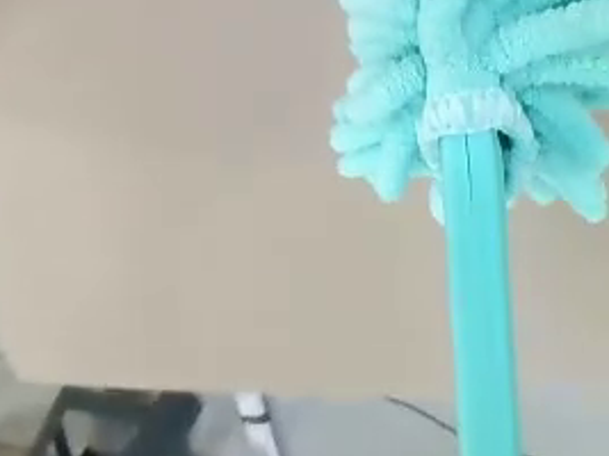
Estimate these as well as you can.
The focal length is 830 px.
Query: Is the point at (215, 334) more distant from the camera than 900 mm? (Y/N)
Result: N
Query: Tell me the distance from the viewpoint to the point at (553, 178). [millimetres] No need to be exact.
Result: 131 mm
Query: From this vantage point, how far off is the duster handle seen at (477, 297) in millimetres? No need to be exact.
Result: 119 mm
Query: Depth reading at the point at (30, 311) in millimetres? No need to be exact.
Result: 569 mm
Query: Estimate how far the point at (553, 178) lies from the duster handle seen at (477, 297) in the physical scene. [millimetres] No need to be exact.
Result: 27 mm
Query: From where the camera sits, does the point at (391, 44) lie nearer than the point at (336, 359)? (Y/N)
Result: Y
Query: What's the distance from my viewpoint to the point at (220, 158) in millimetres? No need to be exact.
Result: 467 mm
Query: The point at (220, 158) is how far from the point at (30, 311) in millimetres? No need to be exact.
Result: 203 mm
